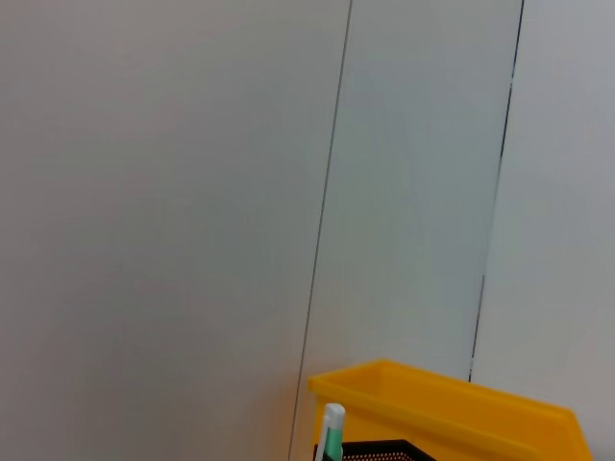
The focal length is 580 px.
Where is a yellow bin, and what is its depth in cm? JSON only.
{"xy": [455, 403], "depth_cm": 54.7}
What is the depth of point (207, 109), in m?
0.43
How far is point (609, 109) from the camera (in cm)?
78.3
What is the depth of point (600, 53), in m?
0.79
